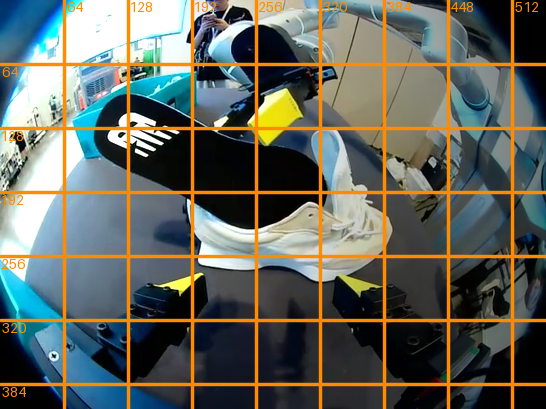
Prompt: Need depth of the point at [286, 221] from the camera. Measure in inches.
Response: 6.3

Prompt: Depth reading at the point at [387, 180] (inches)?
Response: 17.0

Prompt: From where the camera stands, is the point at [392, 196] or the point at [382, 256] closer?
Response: point at [382, 256]

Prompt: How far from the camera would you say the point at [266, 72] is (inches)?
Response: 6.3

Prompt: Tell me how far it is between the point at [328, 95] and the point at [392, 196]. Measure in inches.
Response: 76.0

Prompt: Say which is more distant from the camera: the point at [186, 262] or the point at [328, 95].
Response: point at [328, 95]

